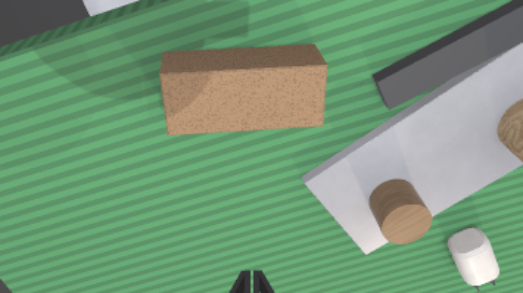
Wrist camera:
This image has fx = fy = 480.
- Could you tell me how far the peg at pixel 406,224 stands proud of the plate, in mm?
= 29
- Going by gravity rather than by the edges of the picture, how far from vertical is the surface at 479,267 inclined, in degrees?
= 88
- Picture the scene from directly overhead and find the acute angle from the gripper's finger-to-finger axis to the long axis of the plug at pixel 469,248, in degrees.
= 61
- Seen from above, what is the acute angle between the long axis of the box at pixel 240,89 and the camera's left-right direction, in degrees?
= 1
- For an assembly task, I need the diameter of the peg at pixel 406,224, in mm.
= 33
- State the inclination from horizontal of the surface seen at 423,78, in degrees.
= 0
